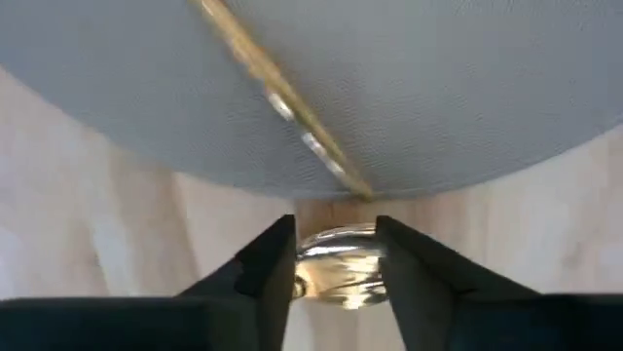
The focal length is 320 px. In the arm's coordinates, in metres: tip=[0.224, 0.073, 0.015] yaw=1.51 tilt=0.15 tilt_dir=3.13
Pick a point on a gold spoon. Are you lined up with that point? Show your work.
Gold spoon: pixel (335, 263)
Going straight down, the gripper lands at: (340, 228)
Error right in the picture ≈ -0.001 m
Error up in the picture ≈ -0.012 m
Picture right, in the arm's axes = (cos(yaw), sin(yaw)) = (cos(1.51), sin(1.51)) = (0.061, 0.998)
Picture up, in the arm's axes = (-sin(yaw), cos(yaw)) = (-0.998, 0.061)
Move = error right × picture right + error up × picture up = -0.001 × (0.061, 0.998) + (-0.012) × (-0.998, 0.061) = (0.012, -0.002) m
Goal = tip + move = (0.224, 0.073) + (0.012, -0.002) = (0.236, 0.071) m
Distance to move = √(0.012² + (-0.002)²) = 0.012 m
Lined up (within 0.02 m)? 0.012 < 0.02, so yes
